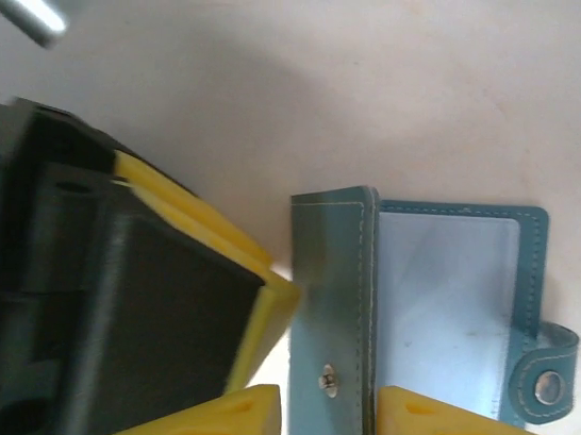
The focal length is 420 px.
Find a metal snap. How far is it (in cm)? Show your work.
Position in the image: (549, 390)
Opposite edges: (549, 370), (549, 404)
Apparent size = 404 - 370 = 34 px
Physical size ≈ 1.1 cm
Distance from the camera = focal length · physical size / apparent size = 420 · 1.1 / 34 = 13.6 cm
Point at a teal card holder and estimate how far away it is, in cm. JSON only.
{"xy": [421, 293], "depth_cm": 15.6}
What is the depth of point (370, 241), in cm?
9.5
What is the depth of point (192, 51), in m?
0.151
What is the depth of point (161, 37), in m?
0.151
